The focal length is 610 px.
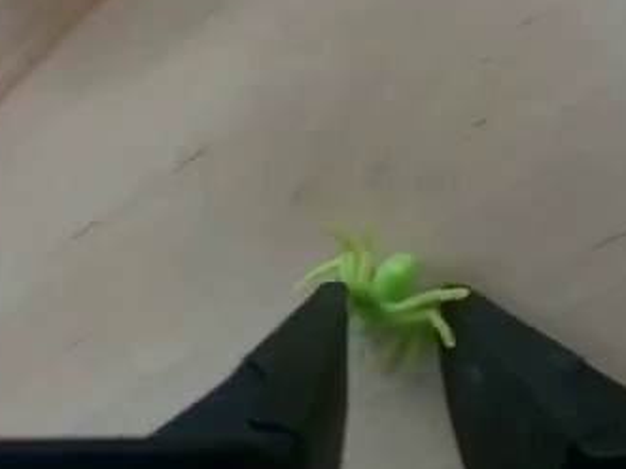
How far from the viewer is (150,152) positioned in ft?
0.392

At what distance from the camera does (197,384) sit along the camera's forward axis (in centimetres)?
12.8

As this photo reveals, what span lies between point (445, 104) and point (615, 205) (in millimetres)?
31

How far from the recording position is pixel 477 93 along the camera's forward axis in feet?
0.316

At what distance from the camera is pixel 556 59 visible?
0.299 feet

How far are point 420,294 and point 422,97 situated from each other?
33 millimetres

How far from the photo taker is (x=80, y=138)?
4.90 inches

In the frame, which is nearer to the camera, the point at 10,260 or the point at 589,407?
the point at 589,407

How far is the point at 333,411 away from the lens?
0.263 ft

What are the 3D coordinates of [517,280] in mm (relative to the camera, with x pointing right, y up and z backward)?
(34, -8, -101)

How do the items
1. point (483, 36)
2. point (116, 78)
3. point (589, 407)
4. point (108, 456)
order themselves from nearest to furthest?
point (108, 456), point (589, 407), point (483, 36), point (116, 78)

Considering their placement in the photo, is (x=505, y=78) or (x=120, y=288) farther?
(x=120, y=288)

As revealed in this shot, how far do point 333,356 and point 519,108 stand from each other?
0.049m

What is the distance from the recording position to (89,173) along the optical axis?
12.6 centimetres

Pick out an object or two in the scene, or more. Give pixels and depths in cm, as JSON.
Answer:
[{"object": "lime green spider", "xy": [388, 284], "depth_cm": 10.5}]

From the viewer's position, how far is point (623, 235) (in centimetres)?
9.3

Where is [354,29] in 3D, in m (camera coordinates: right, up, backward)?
(0.007, 0.034, -0.101)

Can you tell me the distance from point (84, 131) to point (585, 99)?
93mm
